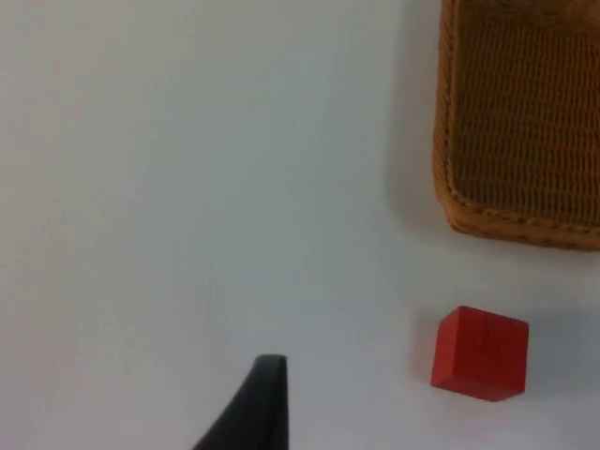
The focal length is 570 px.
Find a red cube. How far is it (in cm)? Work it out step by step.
Location: (479, 353)
Edges: (435, 345), (526, 363)
Apparent size = √((526 - 435)² + (363 - 345)²) = 93 px
Actual size ≈ 6.4 cm
Distance from the camera = focal length × actual size / apparent size = 570 × 6.4 / 93 = 39.2 cm
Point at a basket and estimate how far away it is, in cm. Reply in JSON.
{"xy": [516, 122], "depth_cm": 51.1}
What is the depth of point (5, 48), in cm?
50.5
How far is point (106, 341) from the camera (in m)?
0.407
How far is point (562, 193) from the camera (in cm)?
48.3
